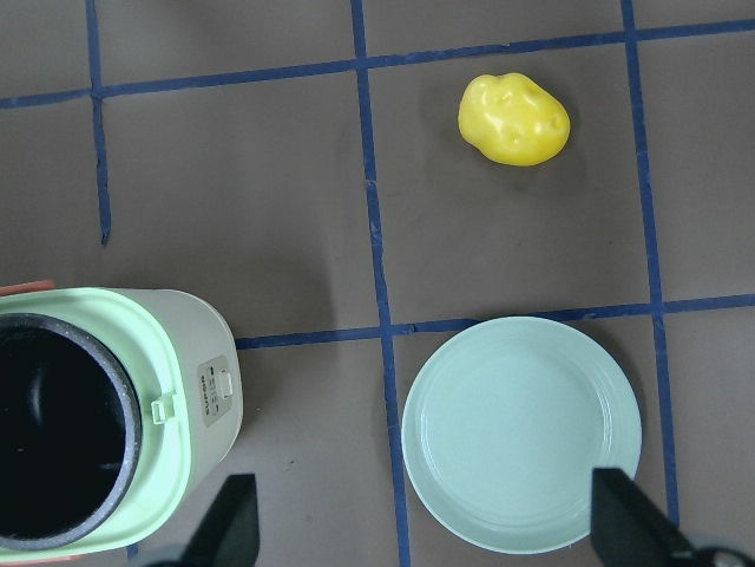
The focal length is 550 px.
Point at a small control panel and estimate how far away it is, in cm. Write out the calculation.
Pixel: (216, 395)
Opposite edges: (212, 359), (220, 415)
Apparent span = sqrt((220 - 212)^2 + (415 - 359)^2) = 57 px
Actual span ≈ 4.1 cm
Distance from the camera = focal length * actual span / apparent span = 550 * 4.1 / 57 = 39.6 cm
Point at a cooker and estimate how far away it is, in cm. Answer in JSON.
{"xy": [113, 427], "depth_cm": 44.0}
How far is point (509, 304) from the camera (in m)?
0.482
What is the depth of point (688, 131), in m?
0.475
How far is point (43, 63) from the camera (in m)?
0.497
